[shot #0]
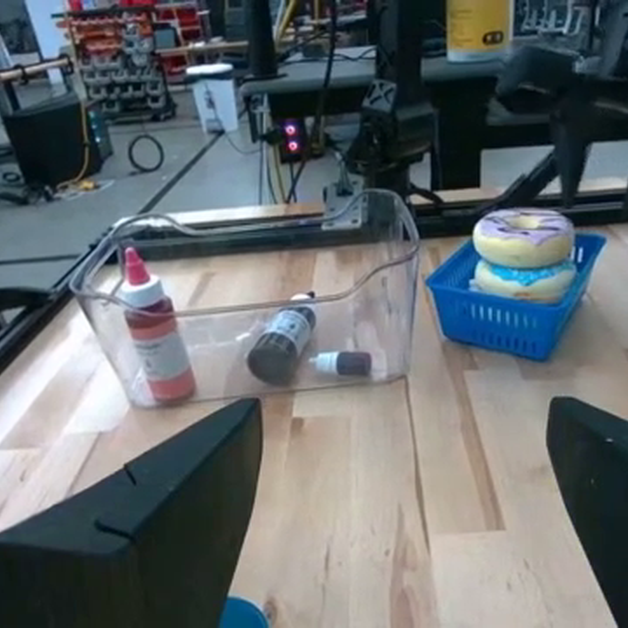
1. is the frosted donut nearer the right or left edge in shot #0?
Right.
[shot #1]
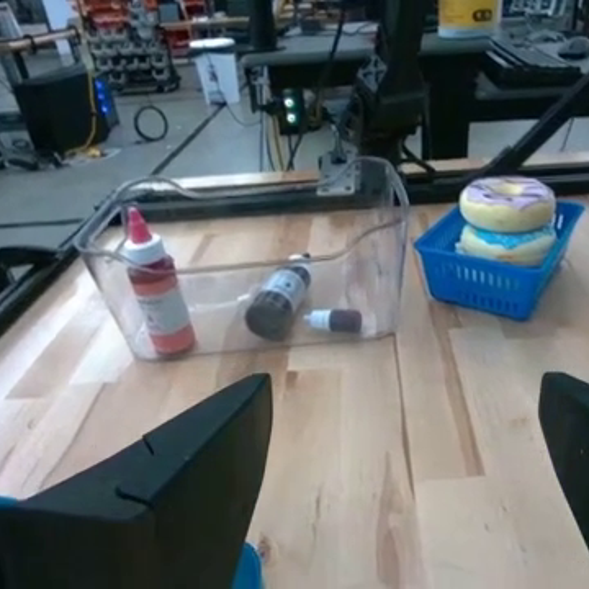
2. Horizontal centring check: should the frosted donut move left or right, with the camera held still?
Left.
